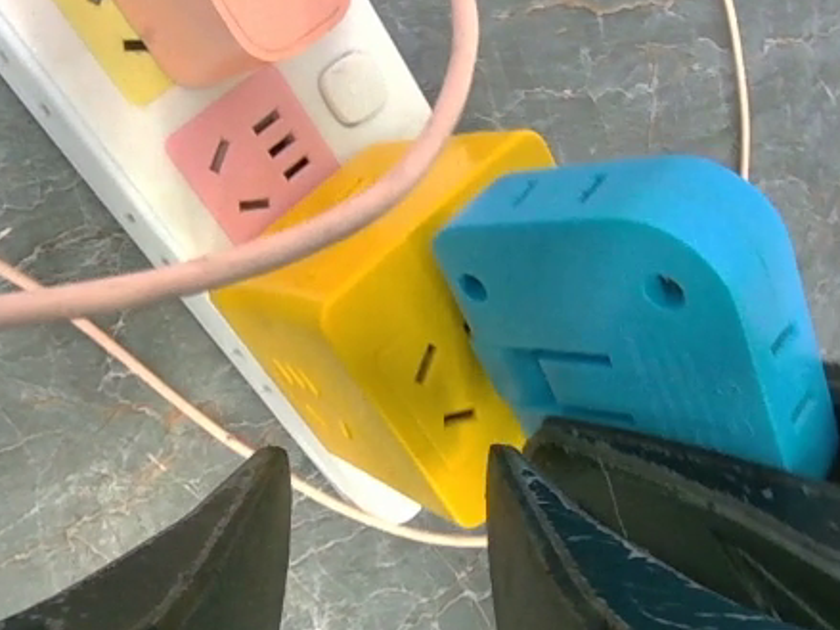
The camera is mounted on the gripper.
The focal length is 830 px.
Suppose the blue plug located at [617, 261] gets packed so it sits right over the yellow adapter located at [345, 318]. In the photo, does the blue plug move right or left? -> Left.
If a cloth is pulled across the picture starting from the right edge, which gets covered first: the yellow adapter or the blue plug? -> The blue plug.
